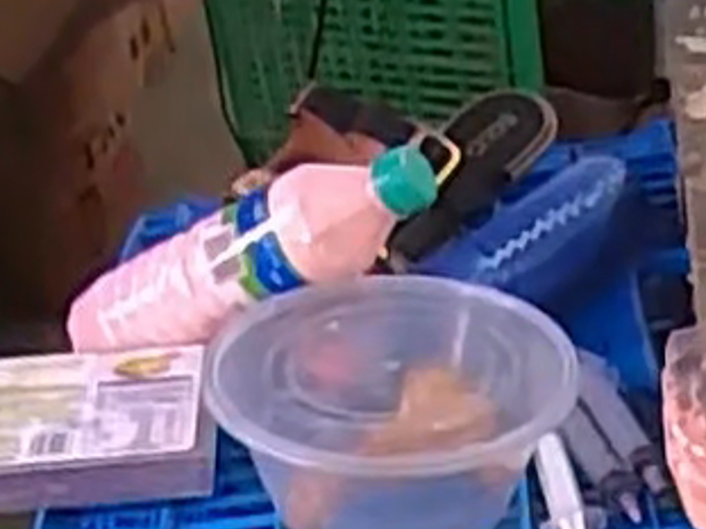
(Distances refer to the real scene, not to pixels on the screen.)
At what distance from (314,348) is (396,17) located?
100.0 centimetres

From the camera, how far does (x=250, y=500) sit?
77.6 centimetres

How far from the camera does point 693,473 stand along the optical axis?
52.7 centimetres

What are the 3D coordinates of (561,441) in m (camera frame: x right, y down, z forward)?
(0.103, 0.087, 0.762)

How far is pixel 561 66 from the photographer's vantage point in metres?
1.897

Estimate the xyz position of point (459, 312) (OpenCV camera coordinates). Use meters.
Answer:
(0.054, 0.024, 0.789)

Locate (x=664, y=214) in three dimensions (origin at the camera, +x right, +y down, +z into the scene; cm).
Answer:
(18.0, -2.9, 89.6)

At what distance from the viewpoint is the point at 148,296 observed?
2.814 ft

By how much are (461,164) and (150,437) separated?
0.247 meters

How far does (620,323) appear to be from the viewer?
88.7cm

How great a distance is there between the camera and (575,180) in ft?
2.903

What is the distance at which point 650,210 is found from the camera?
2.946ft

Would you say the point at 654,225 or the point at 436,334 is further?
the point at 654,225

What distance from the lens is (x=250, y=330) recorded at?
2.638 feet

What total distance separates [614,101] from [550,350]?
3.611 feet

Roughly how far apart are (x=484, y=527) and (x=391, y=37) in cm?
109.2

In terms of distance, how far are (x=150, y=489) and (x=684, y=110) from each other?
13.75 inches

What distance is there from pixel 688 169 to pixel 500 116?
21.6 centimetres

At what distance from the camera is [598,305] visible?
2.926ft
